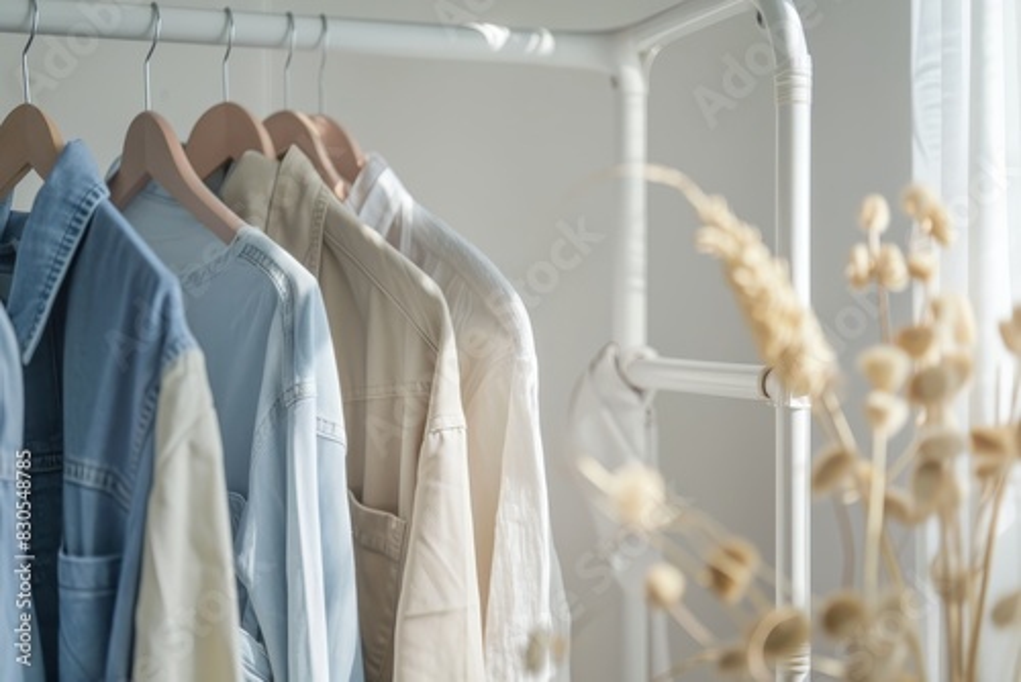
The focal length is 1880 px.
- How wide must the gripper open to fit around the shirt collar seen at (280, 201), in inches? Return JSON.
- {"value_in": 3.3}
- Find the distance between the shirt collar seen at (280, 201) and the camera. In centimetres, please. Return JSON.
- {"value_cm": 196.3}
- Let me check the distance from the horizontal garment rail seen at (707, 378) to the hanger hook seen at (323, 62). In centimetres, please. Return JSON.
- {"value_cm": 54.9}
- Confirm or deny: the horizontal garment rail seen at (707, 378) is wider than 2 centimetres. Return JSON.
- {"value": true}
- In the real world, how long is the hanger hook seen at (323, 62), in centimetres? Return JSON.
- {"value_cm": 10.6}
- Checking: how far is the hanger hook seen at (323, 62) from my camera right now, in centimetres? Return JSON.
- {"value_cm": 207.6}
